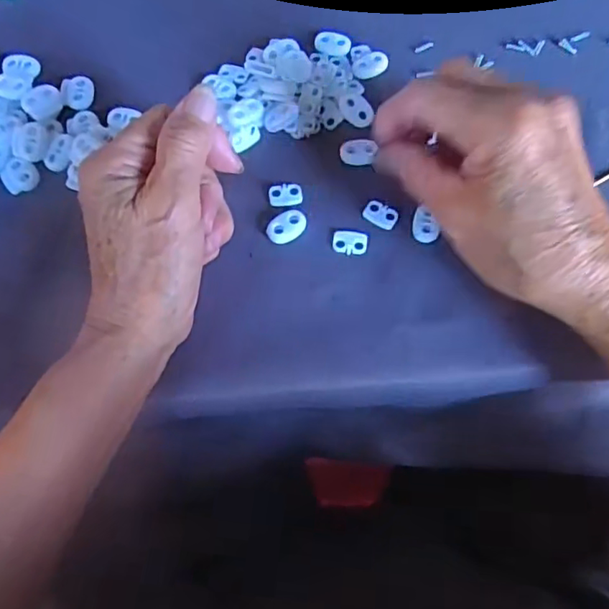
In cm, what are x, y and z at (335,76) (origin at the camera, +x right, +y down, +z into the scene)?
(1.8, -13.7, 34.6)

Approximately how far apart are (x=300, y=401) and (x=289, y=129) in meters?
0.16

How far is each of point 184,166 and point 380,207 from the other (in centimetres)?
12.0

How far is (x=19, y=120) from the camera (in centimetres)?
33.9

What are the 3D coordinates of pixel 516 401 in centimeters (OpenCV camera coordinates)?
(13.3, 6.1, 36.1)

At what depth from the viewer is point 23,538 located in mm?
244

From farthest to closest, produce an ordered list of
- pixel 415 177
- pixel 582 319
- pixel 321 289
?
pixel 321 289
pixel 415 177
pixel 582 319

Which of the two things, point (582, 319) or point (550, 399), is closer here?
point (582, 319)

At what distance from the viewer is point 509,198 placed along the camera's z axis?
0.23 m

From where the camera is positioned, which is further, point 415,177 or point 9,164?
point 9,164

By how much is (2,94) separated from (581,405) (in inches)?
15.37

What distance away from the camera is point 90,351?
24.6cm

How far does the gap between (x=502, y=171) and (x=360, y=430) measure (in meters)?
0.20

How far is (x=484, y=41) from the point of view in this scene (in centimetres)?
35.9

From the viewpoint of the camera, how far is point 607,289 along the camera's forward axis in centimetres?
23.3

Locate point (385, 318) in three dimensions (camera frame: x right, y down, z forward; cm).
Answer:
(4.2, 0.7, 30.2)

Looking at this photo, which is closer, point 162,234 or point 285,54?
point 162,234

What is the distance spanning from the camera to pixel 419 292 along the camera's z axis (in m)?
0.30

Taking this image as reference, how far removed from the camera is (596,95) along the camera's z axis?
13.62 inches

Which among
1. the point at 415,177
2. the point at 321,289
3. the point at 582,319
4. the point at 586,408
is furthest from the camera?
the point at 586,408

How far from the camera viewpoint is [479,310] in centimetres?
29.5

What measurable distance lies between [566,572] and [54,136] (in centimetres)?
40.3

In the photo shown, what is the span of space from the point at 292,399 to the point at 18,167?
206 millimetres
